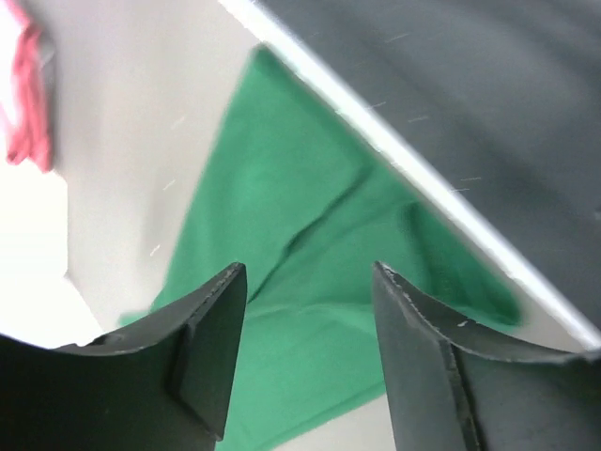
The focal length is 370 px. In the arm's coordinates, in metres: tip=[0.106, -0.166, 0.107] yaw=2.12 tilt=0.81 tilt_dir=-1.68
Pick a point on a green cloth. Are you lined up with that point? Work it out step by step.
Green cloth: pixel (295, 202)
Going straight down, the gripper lands at: (410, 208)
Error right in the picture ≈ -0.086 m
Error up in the picture ≈ -0.013 m
Picture right, in the arm's axes = (cos(yaw), sin(yaw)) = (cos(2.12), sin(2.12)) = (-0.522, 0.853)
Picture up, in the arm's axes = (-sin(yaw), cos(yaw)) = (-0.853, -0.522)
Move = error right * picture right + error up * picture up = -0.086 * (-0.522, 0.853) + (-0.013) * (-0.853, -0.522) = (0.056, -0.067) m
New position = tip + move = (0.106, -0.166) + (0.056, -0.067) = (0.162, -0.233) m
Length of the move = sqrt(0.056^2 + (-0.067)^2) = 0.087 m
Lined up (within 0.02 m)? 0.087 >= 0.02, so no
